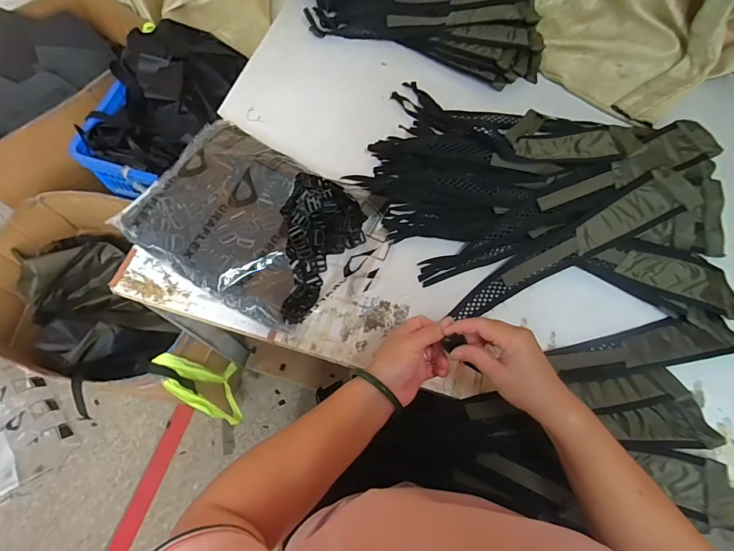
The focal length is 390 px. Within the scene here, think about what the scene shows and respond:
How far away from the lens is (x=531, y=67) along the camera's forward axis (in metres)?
0.80

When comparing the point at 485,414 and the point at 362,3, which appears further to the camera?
the point at 362,3

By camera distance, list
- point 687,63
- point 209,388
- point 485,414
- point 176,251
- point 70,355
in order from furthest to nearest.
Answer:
point 209,388 → point 70,355 → point 687,63 → point 176,251 → point 485,414

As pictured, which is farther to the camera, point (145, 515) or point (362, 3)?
point (145, 515)

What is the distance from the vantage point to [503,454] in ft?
1.70

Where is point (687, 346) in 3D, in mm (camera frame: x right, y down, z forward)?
(471, 104, 579)

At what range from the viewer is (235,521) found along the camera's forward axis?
1.126ft

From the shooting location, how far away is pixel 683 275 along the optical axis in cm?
59.0

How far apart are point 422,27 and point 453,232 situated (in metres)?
0.46

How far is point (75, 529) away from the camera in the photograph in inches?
42.51

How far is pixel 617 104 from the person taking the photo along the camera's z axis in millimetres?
780

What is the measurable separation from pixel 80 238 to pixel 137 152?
0.37 meters

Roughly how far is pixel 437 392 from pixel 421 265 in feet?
0.65

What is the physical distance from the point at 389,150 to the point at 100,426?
1182mm

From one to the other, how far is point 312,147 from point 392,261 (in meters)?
0.27

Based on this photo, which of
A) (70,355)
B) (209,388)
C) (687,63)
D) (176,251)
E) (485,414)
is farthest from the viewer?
(209,388)

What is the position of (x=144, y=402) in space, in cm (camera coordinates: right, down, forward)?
(-68.3, 38.9, 120.9)

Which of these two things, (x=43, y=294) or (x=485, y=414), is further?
(x=43, y=294)

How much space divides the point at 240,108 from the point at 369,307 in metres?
0.47

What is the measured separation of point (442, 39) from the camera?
801 mm

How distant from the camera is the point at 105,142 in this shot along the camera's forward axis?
89.3cm

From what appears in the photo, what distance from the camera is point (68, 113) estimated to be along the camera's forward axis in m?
0.96

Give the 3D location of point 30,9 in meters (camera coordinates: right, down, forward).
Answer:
(-0.916, -0.725, 1.071)
